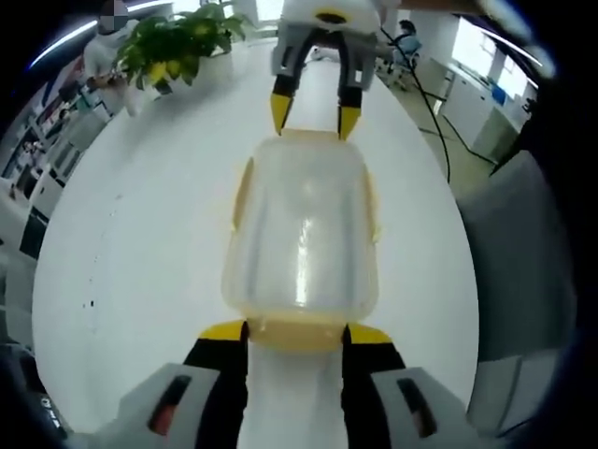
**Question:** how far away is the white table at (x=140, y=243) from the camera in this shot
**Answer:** About 21.9 cm.

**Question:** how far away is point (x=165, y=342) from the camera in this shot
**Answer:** About 16.4 cm.

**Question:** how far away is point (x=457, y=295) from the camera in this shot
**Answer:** About 18.1 cm.

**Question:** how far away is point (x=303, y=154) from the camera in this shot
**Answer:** About 24.7 cm.

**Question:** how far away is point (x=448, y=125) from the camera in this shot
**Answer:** About 185.4 cm.

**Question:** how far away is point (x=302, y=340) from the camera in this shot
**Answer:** About 11.2 cm.

